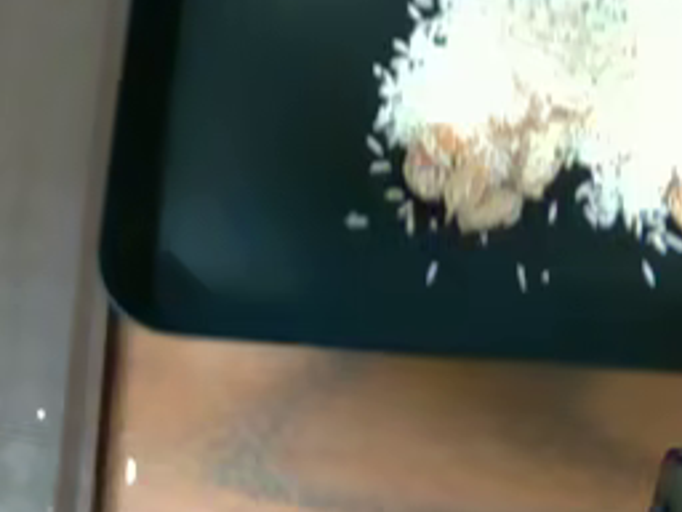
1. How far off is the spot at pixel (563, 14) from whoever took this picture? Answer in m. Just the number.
0.306
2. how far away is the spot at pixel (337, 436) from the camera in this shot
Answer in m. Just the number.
0.275
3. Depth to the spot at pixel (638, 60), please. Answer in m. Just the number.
0.303
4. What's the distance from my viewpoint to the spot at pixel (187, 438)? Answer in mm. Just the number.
271
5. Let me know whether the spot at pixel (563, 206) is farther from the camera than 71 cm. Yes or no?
no
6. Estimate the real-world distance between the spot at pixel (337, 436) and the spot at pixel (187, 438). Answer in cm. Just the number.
4.7
